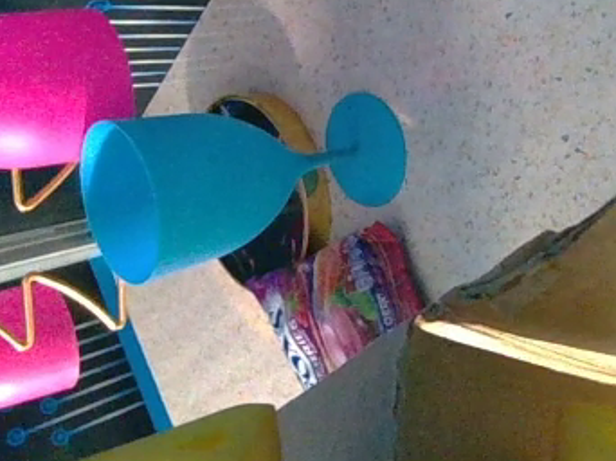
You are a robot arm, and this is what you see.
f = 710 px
In a vertically flipped version of this photo, is the blue goblet on the right or left? left
If the gripper pulled the blue goblet sideways toward itself, which way would the blue goblet slide, left or right, from the camera's view? right
